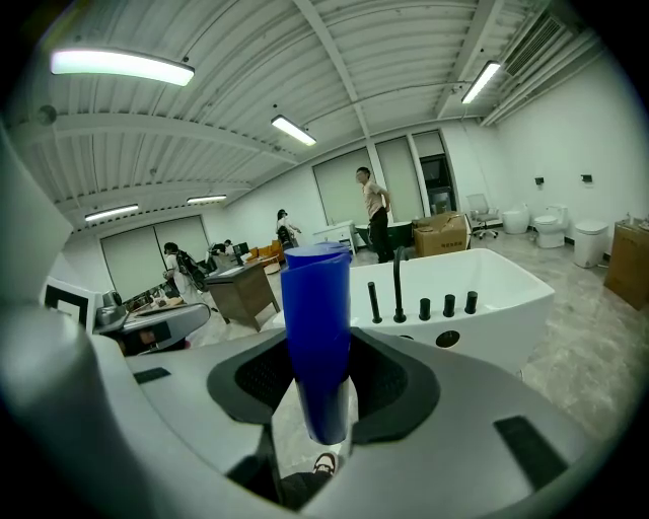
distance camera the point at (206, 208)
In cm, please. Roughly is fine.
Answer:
Roughly 499 centimeters.
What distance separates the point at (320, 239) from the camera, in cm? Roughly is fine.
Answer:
Looks like 396 centimeters.
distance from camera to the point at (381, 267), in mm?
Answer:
Roughly 1180 millimeters.
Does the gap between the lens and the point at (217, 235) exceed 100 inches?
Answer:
Yep.
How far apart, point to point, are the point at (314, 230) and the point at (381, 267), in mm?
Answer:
~3598 millimeters
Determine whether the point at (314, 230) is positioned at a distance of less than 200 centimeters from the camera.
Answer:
Nope.
